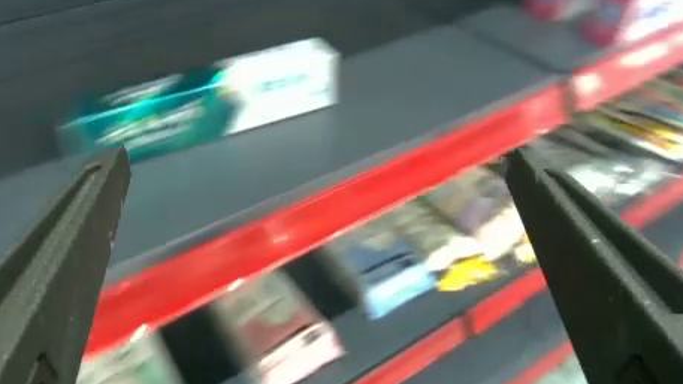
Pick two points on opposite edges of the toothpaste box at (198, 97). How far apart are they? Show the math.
Physical size: about 5.9 cm
Endpoints: (191, 71), (211, 140)
Size in pixels = sqrt((211 - 191)^2 + (140 - 71)^2) = 72 px
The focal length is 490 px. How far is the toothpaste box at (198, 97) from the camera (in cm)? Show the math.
Depth = focal length * physical size / size in pixels = 490 * 5.9 / 72 = 40.2 cm
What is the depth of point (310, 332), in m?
0.709
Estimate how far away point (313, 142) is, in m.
0.412
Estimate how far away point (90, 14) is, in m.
0.535
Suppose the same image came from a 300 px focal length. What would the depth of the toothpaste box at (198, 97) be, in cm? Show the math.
Depth = focal length * physical size / size in pixels = 300 * 5.9 / 72 = 24.6 cm
